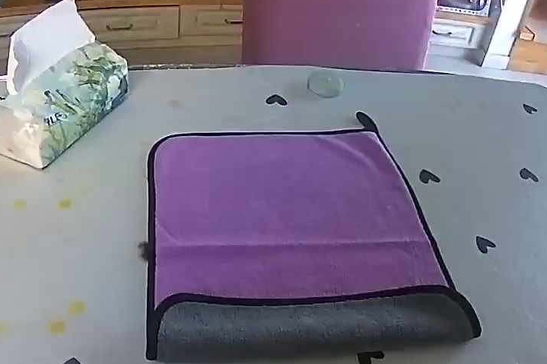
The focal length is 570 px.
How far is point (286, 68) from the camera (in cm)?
79.0
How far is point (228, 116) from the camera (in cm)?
69.6
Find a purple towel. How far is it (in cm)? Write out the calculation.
Pixel: (285, 245)
Edges: (151, 248), (431, 239)
Apparent span = sqrt((431 - 151)^2 + (248 - 239)^2) = 280 px
Physical span: about 28.9 cm
Distance from the camera = focal length * physical span / apparent span = 570 * 28.9 / 280 = 58.8 cm
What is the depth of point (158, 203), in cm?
57.7
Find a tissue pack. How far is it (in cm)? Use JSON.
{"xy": [57, 97], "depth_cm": 58.2}
